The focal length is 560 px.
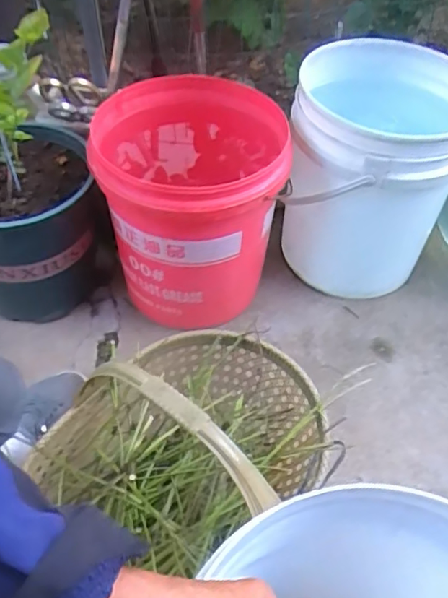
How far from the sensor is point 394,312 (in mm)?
1025

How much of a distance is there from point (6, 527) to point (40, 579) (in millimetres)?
29

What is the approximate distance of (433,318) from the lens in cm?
101.5

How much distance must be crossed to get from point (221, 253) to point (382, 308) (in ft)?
1.192

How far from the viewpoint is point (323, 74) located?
938mm

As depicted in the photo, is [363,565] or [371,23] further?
[371,23]

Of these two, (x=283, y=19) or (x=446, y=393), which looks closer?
(x=446, y=393)

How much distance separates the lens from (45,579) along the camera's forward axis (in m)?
0.272

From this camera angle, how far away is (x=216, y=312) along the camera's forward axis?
0.973m

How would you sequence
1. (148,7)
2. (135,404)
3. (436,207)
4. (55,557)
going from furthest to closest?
1. (148,7)
2. (436,207)
3. (135,404)
4. (55,557)

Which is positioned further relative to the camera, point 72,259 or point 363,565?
point 72,259

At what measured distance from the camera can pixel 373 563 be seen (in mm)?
540

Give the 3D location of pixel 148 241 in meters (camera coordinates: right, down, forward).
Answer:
(-0.114, -0.087, 0.837)

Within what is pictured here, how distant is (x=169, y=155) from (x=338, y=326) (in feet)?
1.605

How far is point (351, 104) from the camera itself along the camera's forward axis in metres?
0.987

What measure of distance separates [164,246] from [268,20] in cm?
86.3

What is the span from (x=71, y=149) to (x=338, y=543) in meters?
0.723

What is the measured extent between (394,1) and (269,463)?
2.856 feet

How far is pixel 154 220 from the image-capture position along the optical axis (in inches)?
31.08

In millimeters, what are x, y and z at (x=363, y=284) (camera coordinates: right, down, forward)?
(256, -27, 1013)

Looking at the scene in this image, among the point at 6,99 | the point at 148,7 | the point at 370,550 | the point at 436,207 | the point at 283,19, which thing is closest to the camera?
the point at 370,550

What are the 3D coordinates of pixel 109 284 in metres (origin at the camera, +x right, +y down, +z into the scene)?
(-0.221, -0.028, 1.080)

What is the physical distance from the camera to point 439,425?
2.949 ft
